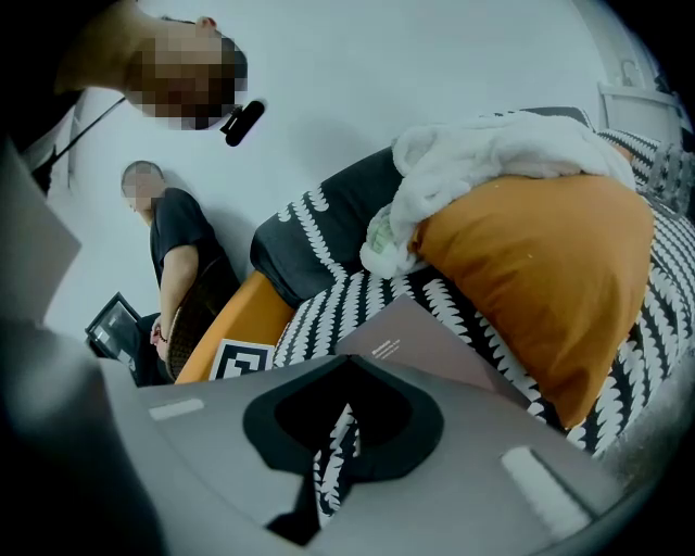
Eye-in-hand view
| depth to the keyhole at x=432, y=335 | not in frame |
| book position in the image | x=434, y=348 |
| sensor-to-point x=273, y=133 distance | 38.0cm |
